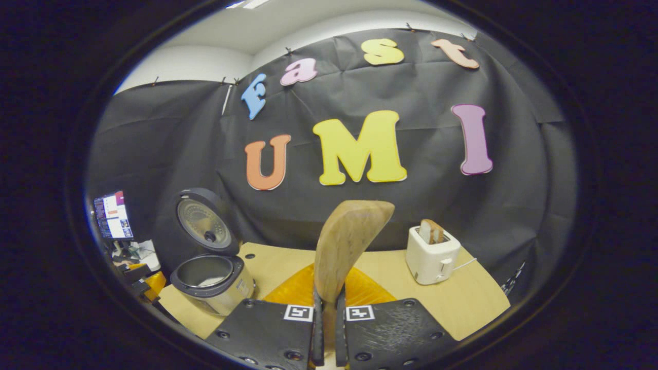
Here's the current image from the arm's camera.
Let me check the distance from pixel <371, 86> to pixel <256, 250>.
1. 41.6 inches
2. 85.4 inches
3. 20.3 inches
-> 1.
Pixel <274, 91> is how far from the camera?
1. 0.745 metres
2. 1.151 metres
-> 1.
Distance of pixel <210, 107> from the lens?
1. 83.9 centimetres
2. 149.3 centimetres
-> 1.
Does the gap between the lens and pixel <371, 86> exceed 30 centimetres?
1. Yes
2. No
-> 1.
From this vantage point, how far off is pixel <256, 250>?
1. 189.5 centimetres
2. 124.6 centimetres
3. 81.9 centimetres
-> 3.
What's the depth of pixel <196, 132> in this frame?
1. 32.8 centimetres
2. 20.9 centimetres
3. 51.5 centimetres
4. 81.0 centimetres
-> 4.
